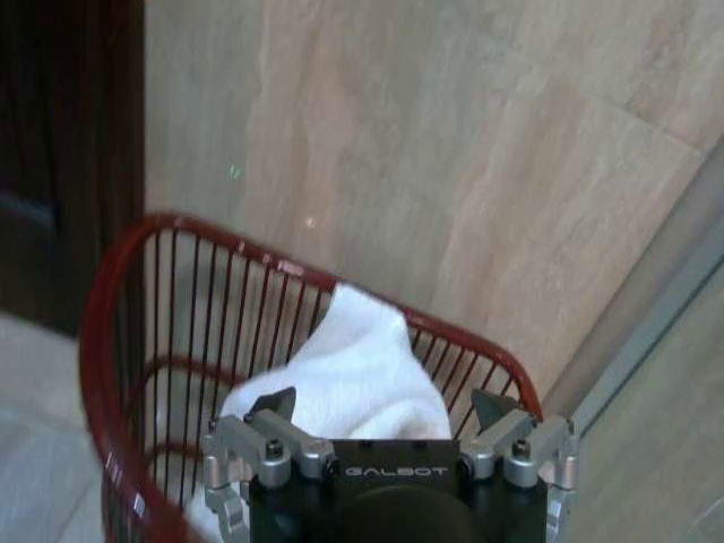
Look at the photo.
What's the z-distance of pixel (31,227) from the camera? Roughly 0.484 m from the viewpoint.
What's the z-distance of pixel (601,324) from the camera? Roughly 0.402 m from the viewpoint.
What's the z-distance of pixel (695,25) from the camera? Roughly 0.294 m from the viewpoint.
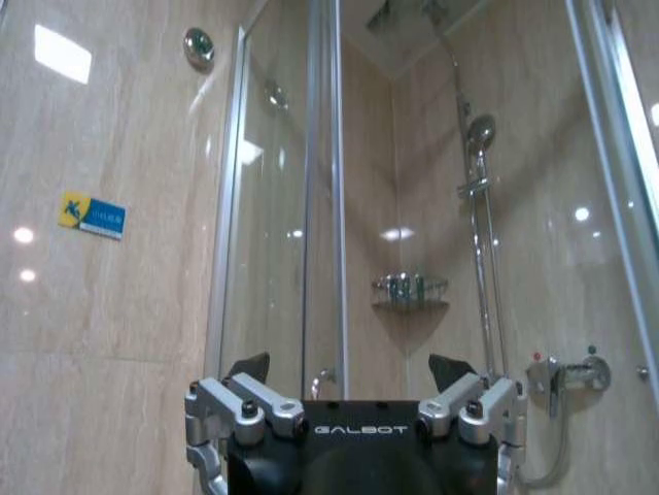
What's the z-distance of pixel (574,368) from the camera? Roughly 0.890 m from the viewpoint.
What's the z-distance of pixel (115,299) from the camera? Roughly 0.709 m from the viewpoint.
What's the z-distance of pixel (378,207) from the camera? Roughly 1.381 m from the viewpoint.
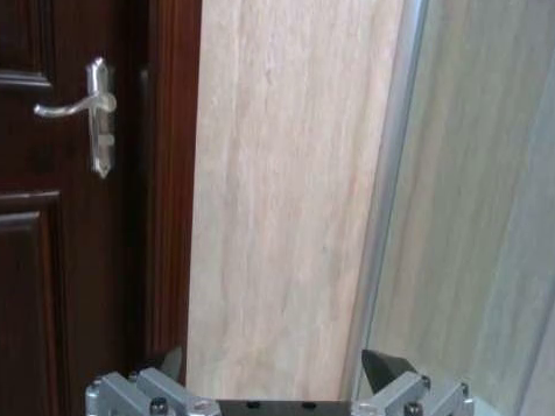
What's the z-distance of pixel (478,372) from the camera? Roughly 0.735 m from the viewpoint.
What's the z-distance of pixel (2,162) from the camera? Roughly 0.527 m from the viewpoint.
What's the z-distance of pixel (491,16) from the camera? Roughly 0.712 m from the viewpoint.
